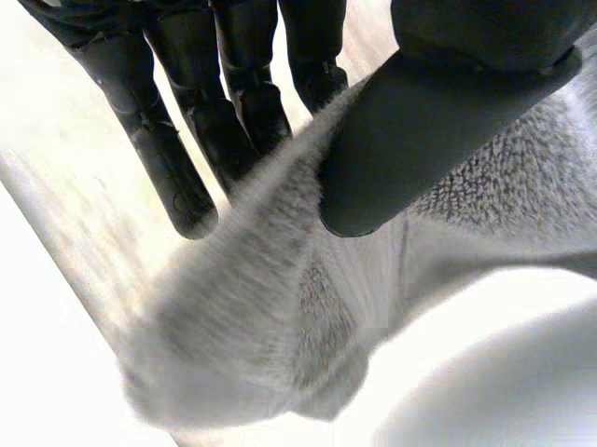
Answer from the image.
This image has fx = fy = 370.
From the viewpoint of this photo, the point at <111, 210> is 56.5 centimetres away.
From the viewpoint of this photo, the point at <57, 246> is 56.2 centimetres away.
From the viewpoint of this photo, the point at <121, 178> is 56.3 centimetres away.
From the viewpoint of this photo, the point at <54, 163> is 55.6 centimetres away.
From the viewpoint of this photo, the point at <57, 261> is 56.2 centimetres away.
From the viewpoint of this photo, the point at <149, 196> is 56.7 centimetres away.
